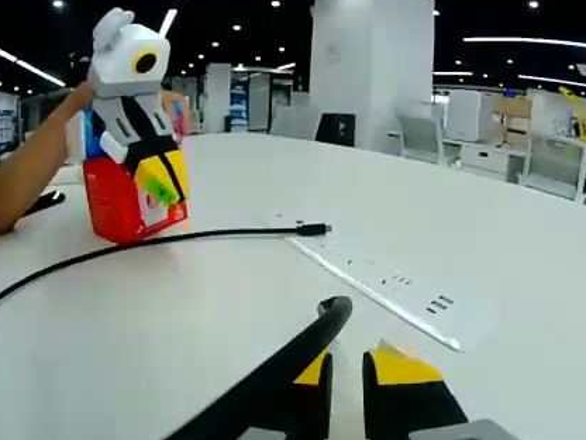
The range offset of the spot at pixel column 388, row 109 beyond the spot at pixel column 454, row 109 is 0.80 m.
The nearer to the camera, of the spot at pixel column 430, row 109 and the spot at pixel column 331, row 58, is the spot at pixel column 430, row 109.
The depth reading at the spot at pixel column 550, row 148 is 1.31 m.
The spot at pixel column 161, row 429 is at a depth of 0.11 m.
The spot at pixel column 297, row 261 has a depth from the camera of 0.27 m.
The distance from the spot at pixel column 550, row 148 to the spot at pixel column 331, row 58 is 2.40 m.
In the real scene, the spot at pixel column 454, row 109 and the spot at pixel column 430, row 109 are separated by 0.28 m, point to point.
